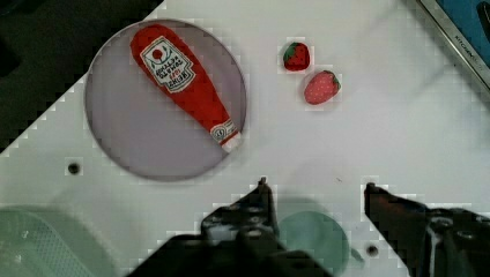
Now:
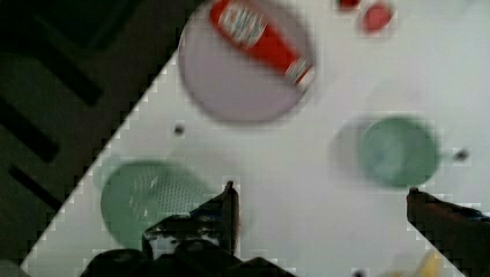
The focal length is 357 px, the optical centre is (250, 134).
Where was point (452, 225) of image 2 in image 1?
on the gripper
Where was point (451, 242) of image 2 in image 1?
on the gripper
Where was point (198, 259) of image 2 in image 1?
on the gripper
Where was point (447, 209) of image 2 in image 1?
on the gripper
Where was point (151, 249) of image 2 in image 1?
on the gripper
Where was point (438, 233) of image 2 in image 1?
on the gripper
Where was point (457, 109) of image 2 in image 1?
out of view
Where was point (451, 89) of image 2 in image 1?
out of view
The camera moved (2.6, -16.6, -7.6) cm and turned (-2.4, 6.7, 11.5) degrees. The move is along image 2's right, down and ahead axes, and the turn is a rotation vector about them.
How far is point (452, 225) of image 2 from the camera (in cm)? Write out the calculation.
Same point in image 1: it moves with the camera, so can't triangulate
Depth by eye ≈ 13.6 cm
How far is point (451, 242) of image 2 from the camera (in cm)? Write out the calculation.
Same point in image 1: it moves with the camera, so can't triangulate
Depth by eye ≈ 13.6 cm
